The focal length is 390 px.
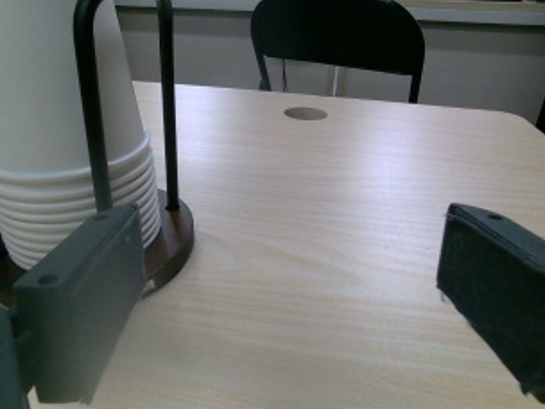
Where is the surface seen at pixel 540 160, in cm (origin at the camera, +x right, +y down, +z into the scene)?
(23.7, -3.9, 35.2)

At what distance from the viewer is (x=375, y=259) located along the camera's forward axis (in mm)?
217

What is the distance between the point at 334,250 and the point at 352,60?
32.89 inches

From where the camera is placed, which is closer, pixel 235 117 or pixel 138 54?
pixel 235 117

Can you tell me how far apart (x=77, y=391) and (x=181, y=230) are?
0.144 metres

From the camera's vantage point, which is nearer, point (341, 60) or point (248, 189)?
point (248, 189)

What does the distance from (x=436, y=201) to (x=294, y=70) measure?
1359mm

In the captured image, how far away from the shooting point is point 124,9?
5.033 feet

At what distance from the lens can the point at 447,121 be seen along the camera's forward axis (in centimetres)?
44.0

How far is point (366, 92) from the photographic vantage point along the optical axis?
1.517 meters

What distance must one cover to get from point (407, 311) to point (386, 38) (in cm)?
82.6

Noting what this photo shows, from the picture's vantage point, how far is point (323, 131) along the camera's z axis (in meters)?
0.393

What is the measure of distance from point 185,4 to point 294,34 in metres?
0.723

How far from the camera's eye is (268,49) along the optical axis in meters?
1.037

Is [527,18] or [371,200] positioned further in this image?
[527,18]

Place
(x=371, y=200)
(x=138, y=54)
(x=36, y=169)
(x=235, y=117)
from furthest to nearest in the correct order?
1. (x=138, y=54)
2. (x=235, y=117)
3. (x=371, y=200)
4. (x=36, y=169)

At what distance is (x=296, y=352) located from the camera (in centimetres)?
16.1

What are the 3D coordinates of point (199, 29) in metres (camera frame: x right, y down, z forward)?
(-0.285, -0.687, 1.508)

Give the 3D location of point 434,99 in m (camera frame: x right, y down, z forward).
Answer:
(0.599, -0.389, 1.456)

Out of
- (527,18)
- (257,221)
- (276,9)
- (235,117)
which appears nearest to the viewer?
(257,221)

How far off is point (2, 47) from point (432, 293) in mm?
210

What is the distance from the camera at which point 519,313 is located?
0.069 meters

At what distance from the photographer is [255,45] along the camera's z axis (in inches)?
41.17
